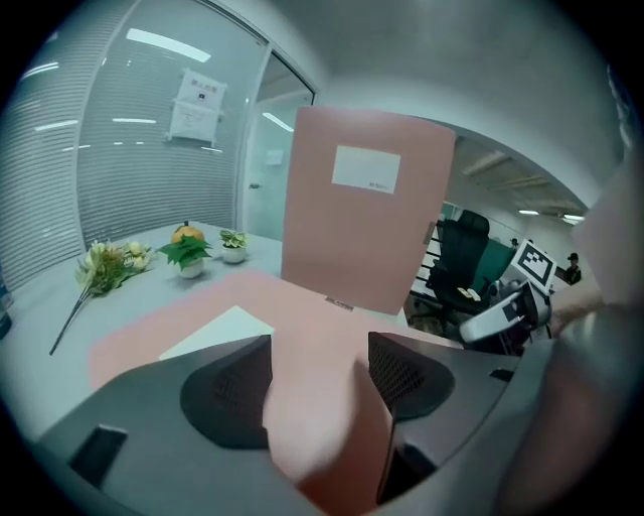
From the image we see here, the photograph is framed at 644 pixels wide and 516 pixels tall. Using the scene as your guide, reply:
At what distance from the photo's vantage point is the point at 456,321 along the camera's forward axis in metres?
1.107

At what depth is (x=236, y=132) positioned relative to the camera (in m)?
0.884

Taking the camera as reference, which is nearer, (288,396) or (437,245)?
(288,396)

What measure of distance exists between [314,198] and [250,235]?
0.453m

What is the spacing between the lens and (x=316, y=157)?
0.651 feet

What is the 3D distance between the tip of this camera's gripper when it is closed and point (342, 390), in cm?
4.4

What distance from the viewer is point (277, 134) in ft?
5.729

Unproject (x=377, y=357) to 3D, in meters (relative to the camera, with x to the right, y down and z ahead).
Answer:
(0.035, 0.059, 0.081)

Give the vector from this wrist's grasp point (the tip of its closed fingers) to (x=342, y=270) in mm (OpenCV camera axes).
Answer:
(30, -36, 146)

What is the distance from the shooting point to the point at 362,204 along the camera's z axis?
208mm

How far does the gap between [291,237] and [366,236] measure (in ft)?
0.408

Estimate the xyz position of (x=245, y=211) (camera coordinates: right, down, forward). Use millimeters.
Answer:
(-1287, -843, 2385)

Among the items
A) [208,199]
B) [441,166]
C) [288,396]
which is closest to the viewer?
[288,396]

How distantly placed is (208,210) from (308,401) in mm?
1298

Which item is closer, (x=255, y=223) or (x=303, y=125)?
(x=303, y=125)

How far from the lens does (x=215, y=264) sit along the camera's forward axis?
333 mm

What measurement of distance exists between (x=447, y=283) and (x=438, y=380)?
5.204ft

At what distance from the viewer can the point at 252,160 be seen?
203.6 cm

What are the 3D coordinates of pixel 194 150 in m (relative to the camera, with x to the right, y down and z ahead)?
(-0.814, -0.713, 0.688)

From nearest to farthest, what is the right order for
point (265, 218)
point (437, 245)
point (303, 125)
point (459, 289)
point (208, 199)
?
point (303, 125)
point (208, 199)
point (459, 289)
point (437, 245)
point (265, 218)

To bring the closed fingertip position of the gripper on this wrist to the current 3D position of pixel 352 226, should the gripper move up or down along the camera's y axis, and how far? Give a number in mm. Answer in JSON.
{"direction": "up", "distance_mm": 105}

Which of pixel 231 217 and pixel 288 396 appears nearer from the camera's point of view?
pixel 288 396

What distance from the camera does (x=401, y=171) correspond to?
7.00 inches

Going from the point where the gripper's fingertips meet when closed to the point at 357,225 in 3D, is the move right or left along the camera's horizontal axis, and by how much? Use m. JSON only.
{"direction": "right", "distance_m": 0.048}

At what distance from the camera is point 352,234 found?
22.8cm

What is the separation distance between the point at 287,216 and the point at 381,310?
9.49 inches

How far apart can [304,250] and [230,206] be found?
3.974ft
